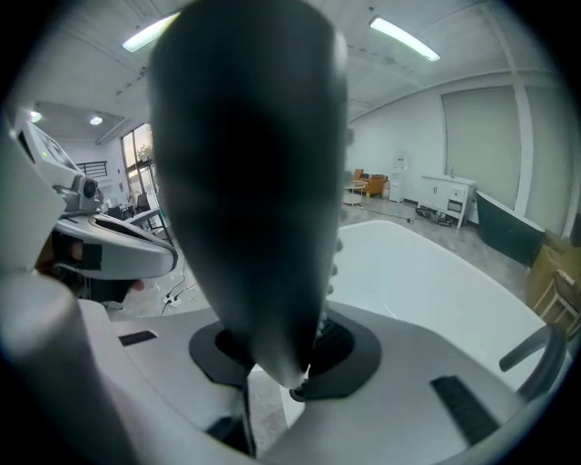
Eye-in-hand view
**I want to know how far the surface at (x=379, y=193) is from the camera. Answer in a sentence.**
From the lens, the surface at (x=379, y=193) is about 350 cm away.

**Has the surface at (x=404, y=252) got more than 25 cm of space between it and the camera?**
yep

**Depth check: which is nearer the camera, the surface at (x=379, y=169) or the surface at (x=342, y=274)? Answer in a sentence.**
For the surface at (x=379, y=169) versus the surface at (x=342, y=274), closer to the camera is the surface at (x=342, y=274).

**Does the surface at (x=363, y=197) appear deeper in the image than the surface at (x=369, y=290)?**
yep

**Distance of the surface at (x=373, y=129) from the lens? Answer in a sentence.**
Looking through the camera, the surface at (x=373, y=129) is about 322 cm away.

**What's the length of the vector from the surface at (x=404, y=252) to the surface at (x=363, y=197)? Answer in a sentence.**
Measured in 3D, the distance from the surface at (x=404, y=252) to the surface at (x=363, y=197) is 351 cm.

